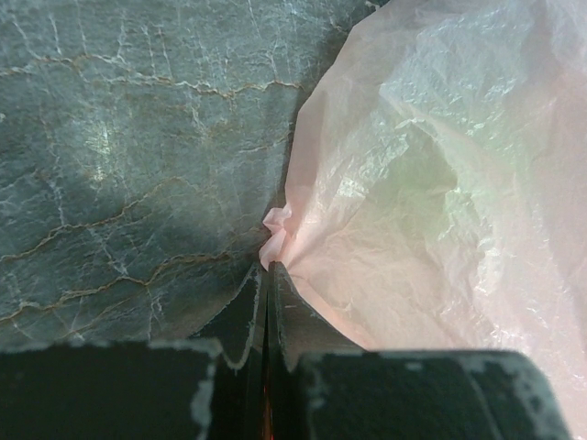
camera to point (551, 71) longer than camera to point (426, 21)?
Yes

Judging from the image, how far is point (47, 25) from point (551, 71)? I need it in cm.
23.0 cm

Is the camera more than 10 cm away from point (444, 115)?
Yes

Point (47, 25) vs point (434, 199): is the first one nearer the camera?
Yes

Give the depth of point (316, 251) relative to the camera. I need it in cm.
16.4 cm

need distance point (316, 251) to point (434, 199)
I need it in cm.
6.1 cm

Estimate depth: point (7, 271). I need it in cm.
9.3 cm

